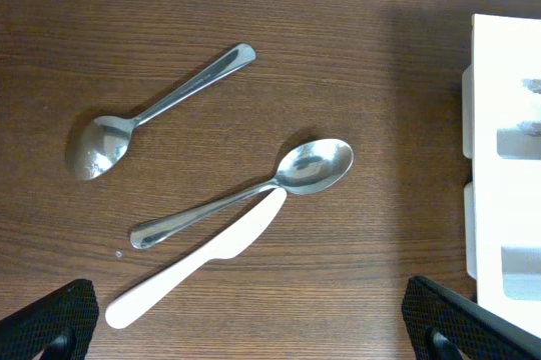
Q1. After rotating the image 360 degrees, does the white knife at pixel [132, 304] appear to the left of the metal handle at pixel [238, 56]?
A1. yes

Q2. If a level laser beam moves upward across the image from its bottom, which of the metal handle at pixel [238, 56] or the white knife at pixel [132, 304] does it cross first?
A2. the white knife

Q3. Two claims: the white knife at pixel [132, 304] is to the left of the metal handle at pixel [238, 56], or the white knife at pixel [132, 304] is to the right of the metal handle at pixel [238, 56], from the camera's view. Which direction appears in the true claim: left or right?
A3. left

